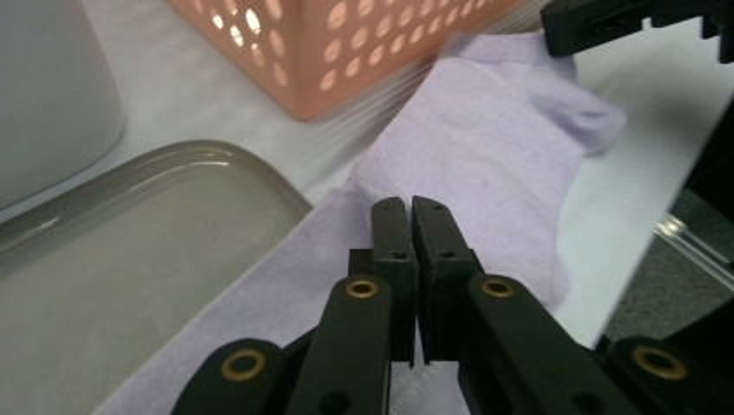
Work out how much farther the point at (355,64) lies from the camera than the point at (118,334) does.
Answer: How much farther the point at (355,64) is than the point at (118,334) from the camera: 5.3 cm.
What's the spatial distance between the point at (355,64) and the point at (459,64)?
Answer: The estimated distance from the point at (459,64) to the point at (355,64) is 5.5 cm.
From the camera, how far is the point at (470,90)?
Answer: In this image, the depth of the point at (470,90) is roughly 18.2 cm.
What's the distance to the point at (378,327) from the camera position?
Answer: From the lens, the point at (378,327) is about 6.1 cm away.
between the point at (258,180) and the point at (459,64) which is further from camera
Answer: Comparing the point at (258,180) with the point at (459,64), the object at greater depth is the point at (459,64).
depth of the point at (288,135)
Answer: The depth of the point at (288,135) is 17.0 cm.
